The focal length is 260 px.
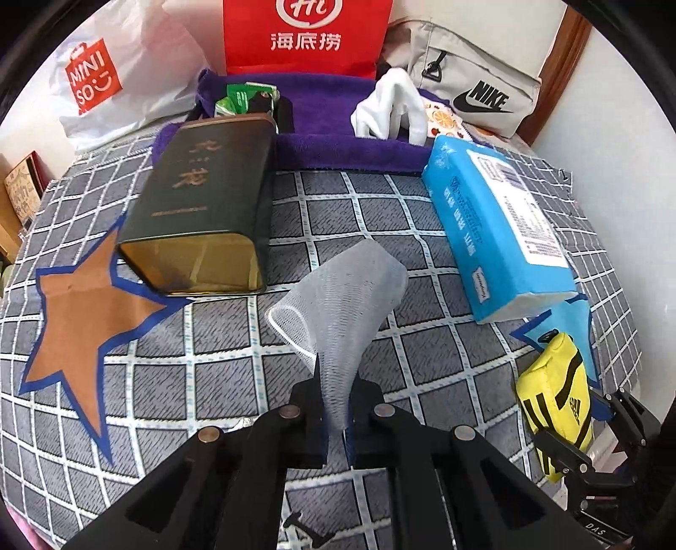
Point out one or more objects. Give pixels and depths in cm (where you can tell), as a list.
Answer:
- purple towel [338, 148]: 19.4 cm
- red bag [304, 38]
- white foam mesh sleeve [342, 305]
- blue tissue pack [494, 228]: 14.2 cm
- dark tin box [207, 203]: 10.8 cm
- green packet [245, 99]: 21.3 cm

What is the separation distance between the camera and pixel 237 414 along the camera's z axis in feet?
0.403

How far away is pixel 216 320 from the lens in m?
0.146

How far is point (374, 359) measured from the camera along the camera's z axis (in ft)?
0.492

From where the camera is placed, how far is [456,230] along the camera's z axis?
18.5 centimetres

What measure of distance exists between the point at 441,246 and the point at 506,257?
0.068 meters

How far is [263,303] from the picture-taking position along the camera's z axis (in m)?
0.155

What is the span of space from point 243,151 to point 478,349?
199 millimetres

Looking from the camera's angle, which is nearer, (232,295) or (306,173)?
(232,295)

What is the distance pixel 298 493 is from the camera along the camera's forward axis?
109mm

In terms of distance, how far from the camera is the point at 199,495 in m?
0.041

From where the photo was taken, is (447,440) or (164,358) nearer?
(447,440)

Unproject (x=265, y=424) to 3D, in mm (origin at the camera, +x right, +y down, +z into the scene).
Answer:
(-20, 39, 68)

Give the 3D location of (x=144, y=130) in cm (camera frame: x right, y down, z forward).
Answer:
(-25.4, -21.9, 22.7)

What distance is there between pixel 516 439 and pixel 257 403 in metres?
0.182

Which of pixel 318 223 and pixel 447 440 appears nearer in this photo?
pixel 447 440

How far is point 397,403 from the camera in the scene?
0.455ft

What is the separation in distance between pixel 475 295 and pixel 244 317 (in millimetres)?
157
